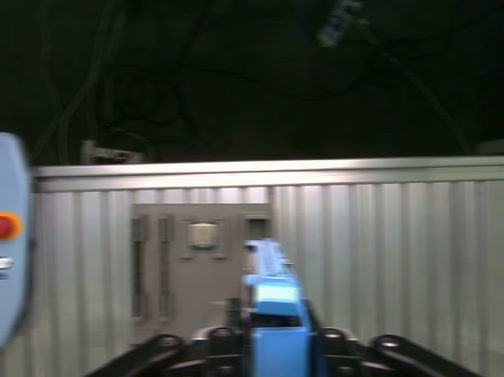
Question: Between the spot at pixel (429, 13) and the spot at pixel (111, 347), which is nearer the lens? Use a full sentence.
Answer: Between the spot at pixel (111, 347) and the spot at pixel (429, 13), the one more in the foreground is the spot at pixel (111, 347).

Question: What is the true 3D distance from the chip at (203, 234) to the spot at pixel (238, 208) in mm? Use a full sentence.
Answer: Going straight from the chip at (203, 234) to the spot at pixel (238, 208) covers 60 mm.

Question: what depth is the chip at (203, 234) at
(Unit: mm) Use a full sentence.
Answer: The chip at (203, 234) is at a depth of 431 mm.

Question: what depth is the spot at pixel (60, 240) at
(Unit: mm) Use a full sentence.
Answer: From the viewpoint of this photo, the spot at pixel (60, 240) is 444 mm away.

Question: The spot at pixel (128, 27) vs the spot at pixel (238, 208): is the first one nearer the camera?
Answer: No.

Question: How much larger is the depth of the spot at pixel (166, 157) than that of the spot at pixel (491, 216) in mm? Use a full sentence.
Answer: Along the optical axis, the spot at pixel (166, 157) is offset behind the spot at pixel (491, 216) by 804 mm.

